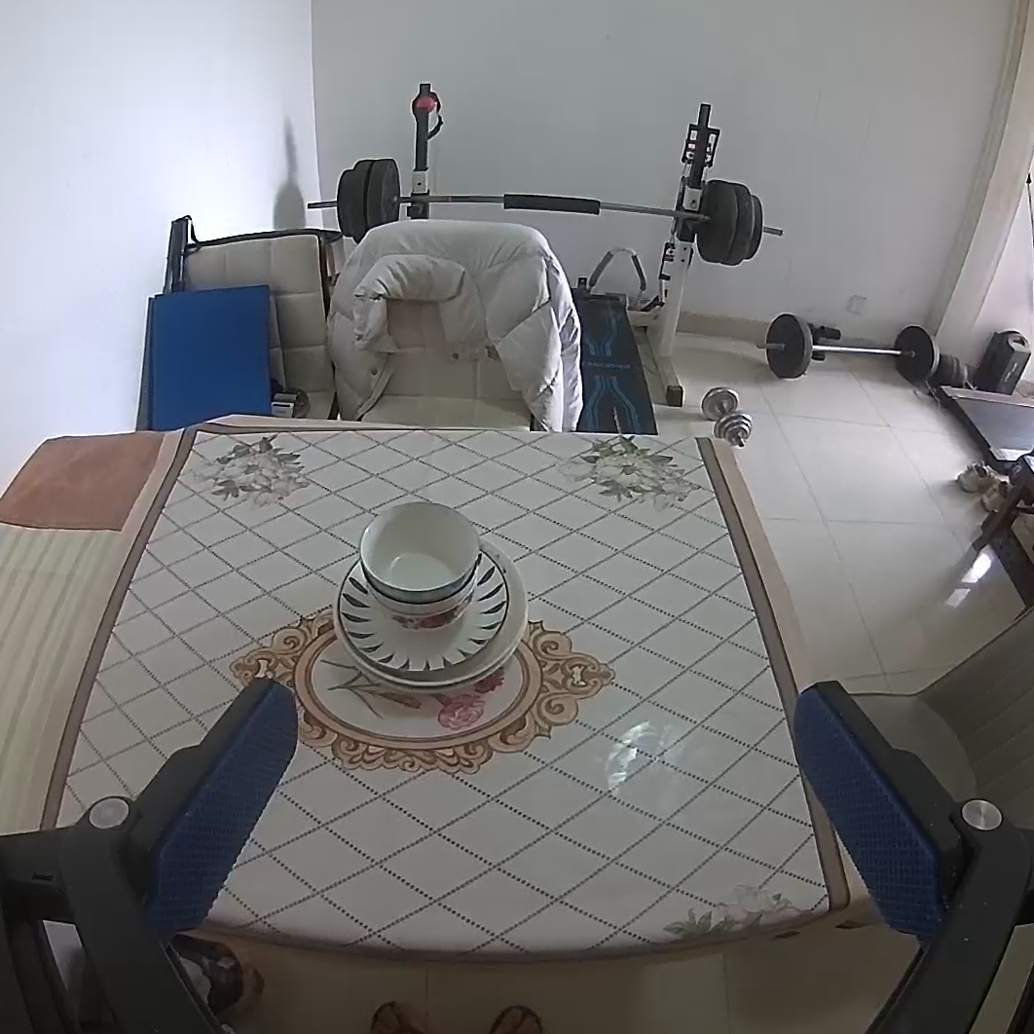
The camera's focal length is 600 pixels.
Need depth of the white bowl at 420,551 from the camera.

615 mm

How wide is the white bowl at 420,551 from the gripper's point of view?

118 mm

Distance of the white bowl at 420,551 relative to the white plate at 398,648?

103 mm

